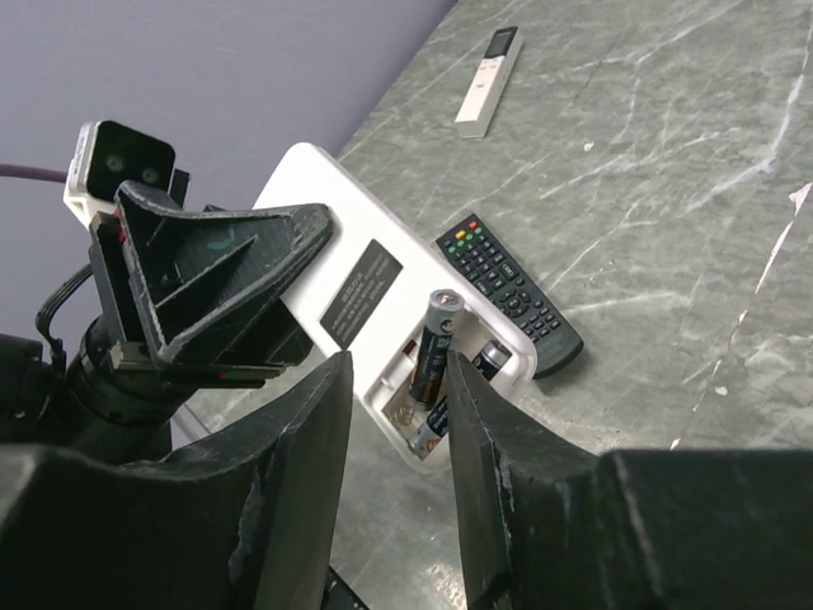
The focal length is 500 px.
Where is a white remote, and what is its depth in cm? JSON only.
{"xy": [475, 115], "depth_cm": 53.9}
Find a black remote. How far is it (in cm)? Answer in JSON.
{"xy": [470, 247], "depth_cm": 45.6}
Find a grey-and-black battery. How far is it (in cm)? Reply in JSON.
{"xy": [447, 304], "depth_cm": 13.5}
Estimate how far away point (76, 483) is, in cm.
3.8
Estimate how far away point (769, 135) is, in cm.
39.5
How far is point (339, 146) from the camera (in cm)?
71.0
